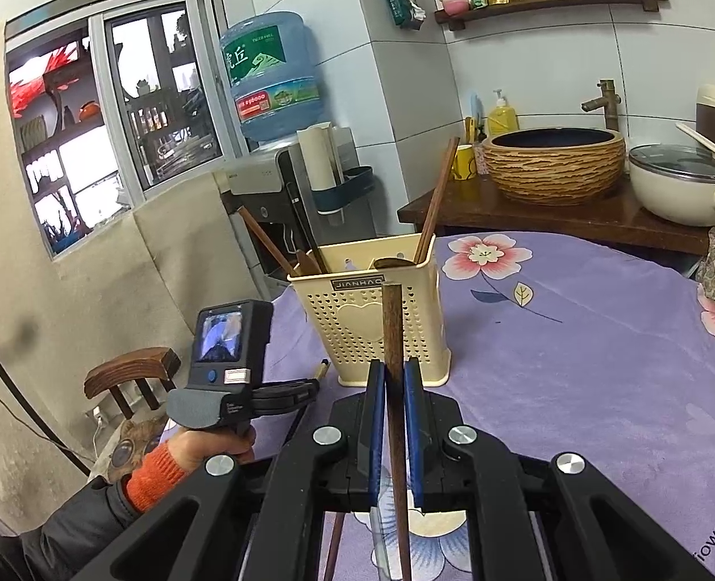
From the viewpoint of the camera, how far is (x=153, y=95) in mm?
921

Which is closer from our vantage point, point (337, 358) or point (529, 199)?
point (337, 358)

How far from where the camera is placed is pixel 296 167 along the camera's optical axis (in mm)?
874

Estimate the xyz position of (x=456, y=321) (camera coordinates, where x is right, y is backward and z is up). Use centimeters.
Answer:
(13.2, -45.7, -4.2)

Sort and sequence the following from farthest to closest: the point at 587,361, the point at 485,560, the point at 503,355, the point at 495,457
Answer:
the point at 503,355
the point at 587,361
the point at 495,457
the point at 485,560

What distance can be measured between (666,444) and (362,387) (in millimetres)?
334

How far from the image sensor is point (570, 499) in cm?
4.6

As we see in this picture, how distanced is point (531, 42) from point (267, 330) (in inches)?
44.15

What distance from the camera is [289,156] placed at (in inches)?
33.56

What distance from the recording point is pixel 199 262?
3.496ft

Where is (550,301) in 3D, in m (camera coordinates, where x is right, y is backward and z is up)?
(0.261, -0.423, -0.017)

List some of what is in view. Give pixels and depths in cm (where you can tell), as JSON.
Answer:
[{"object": "woven basin", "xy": [555, 162], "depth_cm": 60.9}, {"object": "clear stick", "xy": [382, 566]}, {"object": "loose brown chopstick", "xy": [331, 566], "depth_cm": 21.9}, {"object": "white pot", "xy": [681, 186], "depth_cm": 40.1}, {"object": "wooden chair", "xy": [133, 368], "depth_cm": 57.9}, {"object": "brown wooden chopstick", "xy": [393, 316], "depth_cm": 11.7}]

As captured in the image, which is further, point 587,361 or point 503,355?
point 503,355

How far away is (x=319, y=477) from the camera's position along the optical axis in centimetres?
6.5

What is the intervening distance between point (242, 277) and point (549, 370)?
1065 millimetres

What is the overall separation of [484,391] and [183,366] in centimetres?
103.5

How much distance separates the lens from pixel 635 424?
8.81 inches

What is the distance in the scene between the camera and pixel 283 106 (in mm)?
851
